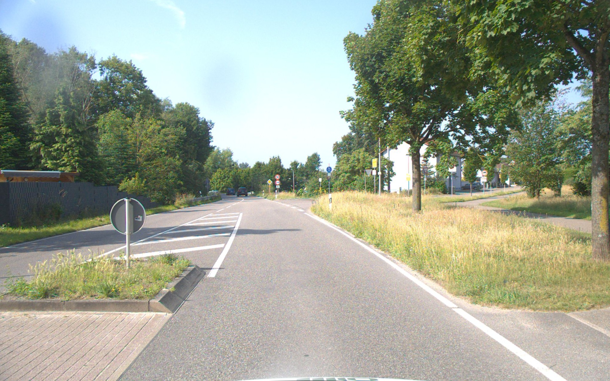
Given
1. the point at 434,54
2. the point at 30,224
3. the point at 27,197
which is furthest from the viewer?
the point at 27,197

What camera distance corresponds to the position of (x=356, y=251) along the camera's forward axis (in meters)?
11.1

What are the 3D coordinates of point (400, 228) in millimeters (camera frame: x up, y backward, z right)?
(-993, -12953, 2281)

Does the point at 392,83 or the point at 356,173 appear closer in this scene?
the point at 392,83

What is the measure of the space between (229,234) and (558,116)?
2643 centimetres

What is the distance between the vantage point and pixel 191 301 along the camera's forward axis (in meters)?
6.46

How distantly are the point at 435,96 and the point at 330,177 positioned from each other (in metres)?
46.4

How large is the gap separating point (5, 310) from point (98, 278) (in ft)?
3.59

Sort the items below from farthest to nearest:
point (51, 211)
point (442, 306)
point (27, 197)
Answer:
point (51, 211)
point (27, 197)
point (442, 306)

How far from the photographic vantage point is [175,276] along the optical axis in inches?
287

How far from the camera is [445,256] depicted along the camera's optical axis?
8.77 meters

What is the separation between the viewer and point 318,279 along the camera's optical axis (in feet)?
25.9

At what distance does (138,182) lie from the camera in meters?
39.2

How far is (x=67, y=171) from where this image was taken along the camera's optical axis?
25435mm

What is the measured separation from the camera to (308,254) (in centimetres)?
1049

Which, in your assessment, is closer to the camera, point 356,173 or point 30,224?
point 30,224

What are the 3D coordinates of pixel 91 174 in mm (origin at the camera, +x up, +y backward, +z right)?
(683, -28788, -12291)

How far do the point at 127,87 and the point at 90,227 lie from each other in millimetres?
46058

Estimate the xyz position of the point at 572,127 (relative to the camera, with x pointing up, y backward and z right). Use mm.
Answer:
(3219, -29077, 14904)

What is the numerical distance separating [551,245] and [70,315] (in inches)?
319

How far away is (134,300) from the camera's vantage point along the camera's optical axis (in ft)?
20.2

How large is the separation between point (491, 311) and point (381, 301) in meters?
1.32

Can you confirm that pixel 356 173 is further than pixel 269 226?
Yes
